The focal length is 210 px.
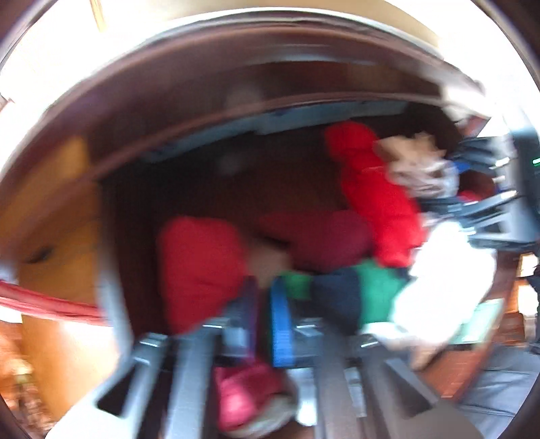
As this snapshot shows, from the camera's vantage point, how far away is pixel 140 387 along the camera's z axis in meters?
0.042

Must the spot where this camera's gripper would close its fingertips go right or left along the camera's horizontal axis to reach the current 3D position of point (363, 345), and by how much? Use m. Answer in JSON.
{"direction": "right", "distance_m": 0.038}

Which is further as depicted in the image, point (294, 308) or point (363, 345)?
point (294, 308)

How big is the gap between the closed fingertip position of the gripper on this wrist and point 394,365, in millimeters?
94

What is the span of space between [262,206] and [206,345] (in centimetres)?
11.2

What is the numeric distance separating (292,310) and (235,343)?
3.2 cm

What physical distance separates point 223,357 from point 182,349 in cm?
1.6

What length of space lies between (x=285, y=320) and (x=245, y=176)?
12.1 cm

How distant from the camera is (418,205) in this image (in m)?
0.111

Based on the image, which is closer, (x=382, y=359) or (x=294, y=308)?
(x=382, y=359)

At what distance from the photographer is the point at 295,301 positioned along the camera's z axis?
9.7cm

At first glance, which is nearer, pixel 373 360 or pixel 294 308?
pixel 373 360

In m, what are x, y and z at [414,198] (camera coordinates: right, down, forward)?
(0.102, -0.022, 0.111)

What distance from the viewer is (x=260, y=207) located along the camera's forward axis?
157 millimetres

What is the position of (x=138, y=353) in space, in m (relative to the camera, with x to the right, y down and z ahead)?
(-0.046, 0.045, 0.056)

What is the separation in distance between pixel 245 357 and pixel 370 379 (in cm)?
4.5

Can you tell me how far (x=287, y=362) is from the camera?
0.209 feet

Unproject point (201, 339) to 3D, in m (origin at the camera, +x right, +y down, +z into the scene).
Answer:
(-0.023, 0.040, 0.067)

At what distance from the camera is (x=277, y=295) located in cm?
10.1

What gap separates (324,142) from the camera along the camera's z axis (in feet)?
0.600

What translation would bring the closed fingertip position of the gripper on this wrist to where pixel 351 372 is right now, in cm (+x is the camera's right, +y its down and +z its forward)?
(2.9, 1.2, -7.9)

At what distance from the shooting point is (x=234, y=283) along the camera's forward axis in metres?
0.110

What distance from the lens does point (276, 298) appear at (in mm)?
99
